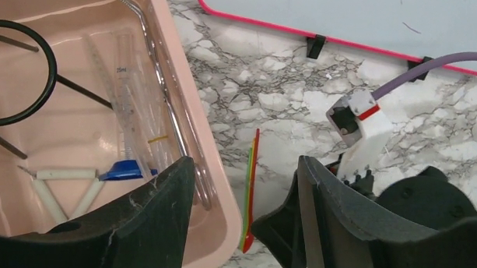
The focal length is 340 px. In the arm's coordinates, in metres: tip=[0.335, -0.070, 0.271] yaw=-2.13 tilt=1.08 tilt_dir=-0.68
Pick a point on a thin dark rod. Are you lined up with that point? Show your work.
Thin dark rod: at (19, 155)
Spot straight below the gripper: (222, 173)
Offset right in the image ~ -0.194 m
Offset up in the image ~ 0.021 m
Image right, in the arm's axes = (cos(yaw), sin(yaw)) = (cos(-2.13), sin(-2.13)) = (-0.531, -0.848)
Image up, in the arm's axes = (-sin(yaw), cos(yaw)) = (0.848, -0.531)
Move = offset right * image right + offset up * image up = -0.194 * (-0.531, -0.848) + 0.021 * (0.848, -0.531) = (0.121, 0.153) m
New position = tip + move = (0.335, -0.070) + (0.121, 0.153) = (0.456, 0.083) m
Length of the move = sqrt(0.121**2 + 0.153**2) = 0.195 m
Lined up (within 0.02 m)? 0.195 >= 0.02, so no
